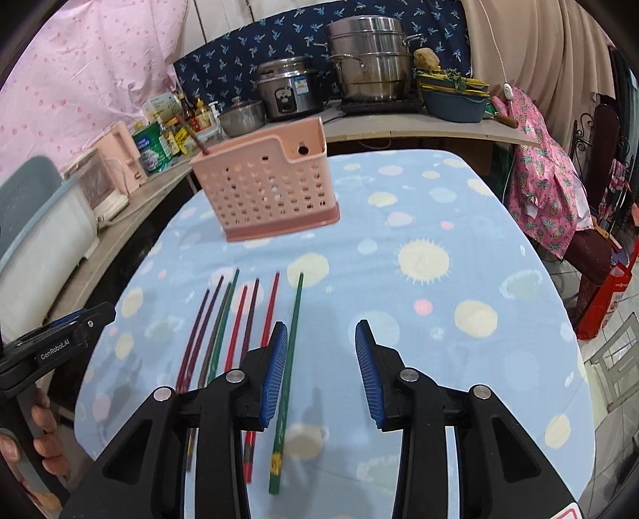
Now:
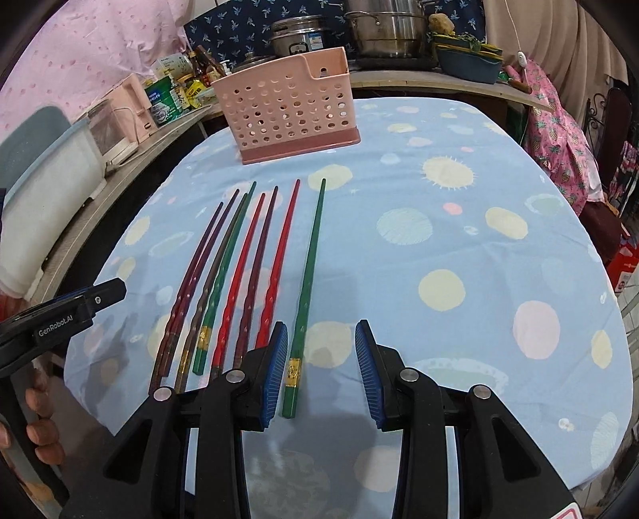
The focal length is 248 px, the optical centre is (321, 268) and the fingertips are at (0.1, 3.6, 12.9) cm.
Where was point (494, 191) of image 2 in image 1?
[468, 278]
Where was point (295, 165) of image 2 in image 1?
[276, 251]
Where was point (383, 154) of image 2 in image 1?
[361, 240]
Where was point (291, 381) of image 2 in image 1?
[274, 470]
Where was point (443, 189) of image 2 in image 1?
[416, 283]
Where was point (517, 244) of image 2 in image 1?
[483, 342]
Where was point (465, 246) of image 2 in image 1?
[428, 352]
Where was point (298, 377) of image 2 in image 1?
[280, 466]
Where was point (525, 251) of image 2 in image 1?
[490, 349]
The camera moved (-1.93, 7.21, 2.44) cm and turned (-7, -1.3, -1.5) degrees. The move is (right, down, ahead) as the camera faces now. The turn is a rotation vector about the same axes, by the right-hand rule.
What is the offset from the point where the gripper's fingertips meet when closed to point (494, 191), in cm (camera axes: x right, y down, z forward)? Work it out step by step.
In image 1: (468, 278)
Lens distortion: too large to triangulate
Depth by eye ≈ 21.4 cm
Right of the camera ≈ 19.0 cm
Down from the camera ≈ -8.5 cm
From the fingertips = (right, down, depth) - fingertips = (19.0, -8.5, 21.4) - (0.1, 3.6, 12.9) = (18.9, -12.1, 8.5) cm
Between the fingers? no
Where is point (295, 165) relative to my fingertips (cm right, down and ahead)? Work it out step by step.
In image 1: (276, 251)
Lens distortion: too large to triangulate
Depth by eye ≈ 31.4 cm
Right of the camera ≈ -3.5 cm
Down from the camera ≈ -13.9 cm
From the fingertips = (right, down, depth) - fingertips = (-3.5, -13.9, 31.4) - (0.1, 3.6, 12.9) = (-3.6, -17.5, 18.5) cm
Between the fingers? no
